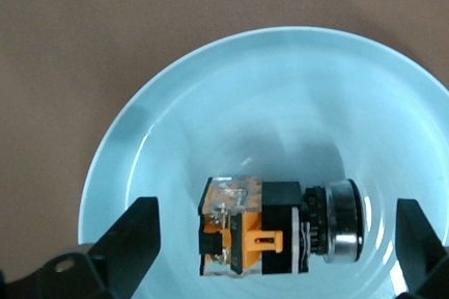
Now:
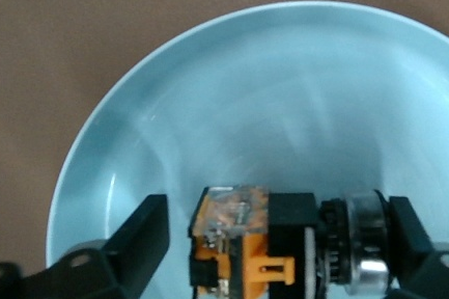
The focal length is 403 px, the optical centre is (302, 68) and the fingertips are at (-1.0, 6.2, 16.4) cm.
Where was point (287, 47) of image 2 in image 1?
[277, 62]
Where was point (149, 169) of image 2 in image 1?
[162, 162]
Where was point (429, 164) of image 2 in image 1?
[393, 158]
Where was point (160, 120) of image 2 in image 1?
[171, 122]
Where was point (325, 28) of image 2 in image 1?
[308, 48]
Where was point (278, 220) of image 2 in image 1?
[270, 202]
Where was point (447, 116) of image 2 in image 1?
[408, 120]
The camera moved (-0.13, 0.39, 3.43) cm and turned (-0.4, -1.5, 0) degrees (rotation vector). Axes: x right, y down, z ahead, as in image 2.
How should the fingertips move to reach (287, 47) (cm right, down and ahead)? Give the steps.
Same point in image 1: (277, 62)
Lens distortion: small
Corrected for the turn = (277, 62) rotated by (0.4, 1.5, 0) degrees = (288, 59)
Shift in y = 59 - 47 = 12 px
Pixels from centre = 59 - 68 = -9 px
Depth = (focal length * move down - pixels from centre * move ahead) / shift = (403 * 0.39 - (-9) * 3.43) / 12 = (157.17 - (-30.87)) / 12 = 188.04 / 12 = 15.7 cm
Right of the camera = (x - centre x) * depth / focal length = (287 - 302) * 15.7 / 403 = -0.6 cm
Down from the camera = (y - centre y) * depth / focal length = (47 - 68) * 15.7 / 403 = -0.8 cm
From the fingertips = (right, down, depth) - fingertips = (-0.6, -0.8, 15.7) - (-1.0, 6.2, 16.4) = (0.4, -7.0, -0.7) cm
Would the fingertips close on that exact spot? no
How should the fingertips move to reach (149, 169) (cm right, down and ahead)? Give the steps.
Same point in image 1: (162, 162)
Lens distortion: small
Corrected for the turn = (162, 162) rotated by (0.4, 1.5, 0) degrees = (174, 158)
Shift in x = 174 - 149 = 25 px
Pixels from centre = 174 - 302 = -128 px
Depth = (focal length * move right - pixels from centre * move ahead) / shift = (403 * (-0.13) - (-128) * 3.43) / 25 = (-52.39 - (-439.04)) / 25 = 386.65 / 25 = 15.5 cm
Right of the camera = (x - centre x) * depth / focal length = (149 - 302) * 15.5 / 403 = -5.9 cm
Down from the camera = (y - centre y) * depth / focal length = (169 - 68) * 15.5 / 403 = 3.9 cm
From the fingertips = (right, down, depth) - fingertips = (-5.9, 3.9, 15.5) - (-1.0, 6.2, 16.4) = (-4.9, -2.3, -0.9) cm
Would the fingertips close on that exact spot? no
